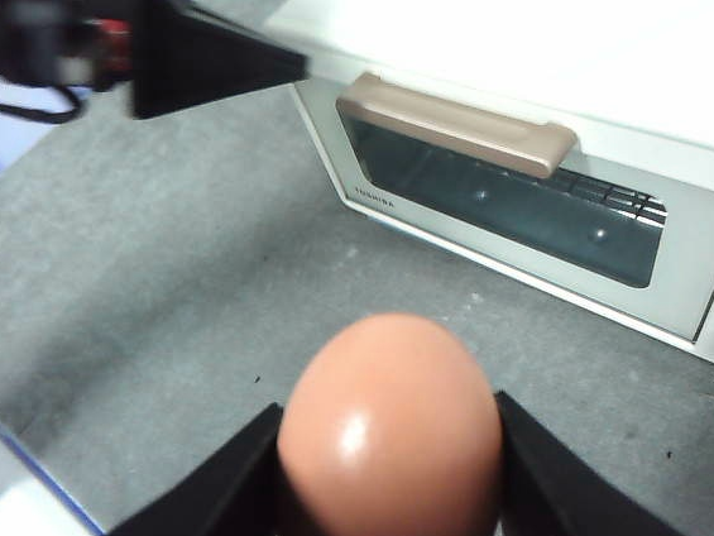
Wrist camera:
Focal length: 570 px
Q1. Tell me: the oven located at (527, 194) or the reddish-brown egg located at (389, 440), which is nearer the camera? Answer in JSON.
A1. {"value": "reddish-brown egg"}

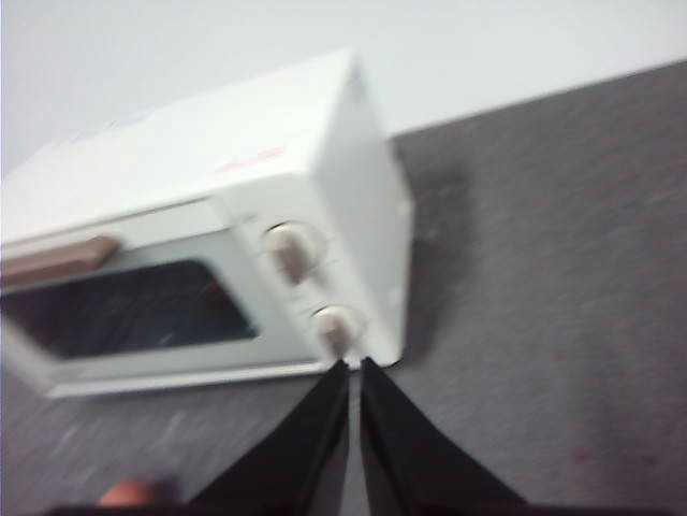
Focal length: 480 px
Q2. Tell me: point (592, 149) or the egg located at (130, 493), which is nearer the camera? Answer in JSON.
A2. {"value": "egg located at (130, 493)"}

